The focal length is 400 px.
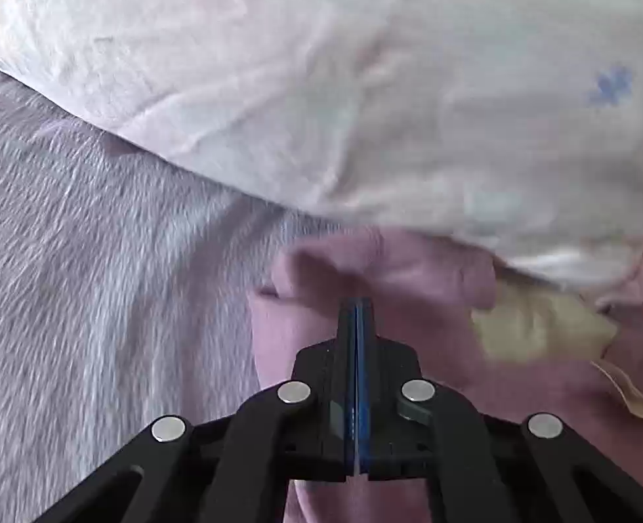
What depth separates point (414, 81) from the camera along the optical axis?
104mm

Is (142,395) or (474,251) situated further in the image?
(474,251)

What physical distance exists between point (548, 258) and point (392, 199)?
127 millimetres

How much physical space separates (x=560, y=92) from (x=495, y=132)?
0.085 feet

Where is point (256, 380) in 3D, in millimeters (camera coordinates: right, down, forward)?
(-26, 47, 153)

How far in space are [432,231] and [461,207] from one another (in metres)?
0.021

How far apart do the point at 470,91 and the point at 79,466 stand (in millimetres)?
178

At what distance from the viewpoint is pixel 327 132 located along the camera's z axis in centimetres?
12.2

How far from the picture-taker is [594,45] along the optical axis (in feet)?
0.288

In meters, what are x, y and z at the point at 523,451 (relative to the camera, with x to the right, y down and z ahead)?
(0.036, 0.037, 0.063)

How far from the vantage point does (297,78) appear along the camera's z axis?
0.104 m

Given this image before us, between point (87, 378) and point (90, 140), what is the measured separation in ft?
0.307

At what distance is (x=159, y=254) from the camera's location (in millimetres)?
149

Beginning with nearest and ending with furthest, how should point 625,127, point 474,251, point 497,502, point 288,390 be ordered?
point 497,502
point 288,390
point 625,127
point 474,251

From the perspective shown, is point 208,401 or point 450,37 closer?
point 450,37

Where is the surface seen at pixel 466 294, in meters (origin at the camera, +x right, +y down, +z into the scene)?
(0.073, 0.018, 0.196)

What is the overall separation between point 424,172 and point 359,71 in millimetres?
49

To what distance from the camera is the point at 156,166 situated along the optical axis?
157mm

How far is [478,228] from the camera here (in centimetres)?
17.0

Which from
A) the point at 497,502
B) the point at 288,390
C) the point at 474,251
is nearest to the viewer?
the point at 497,502

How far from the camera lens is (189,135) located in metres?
0.131

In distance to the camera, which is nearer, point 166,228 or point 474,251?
point 166,228

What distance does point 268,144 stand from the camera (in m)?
0.129
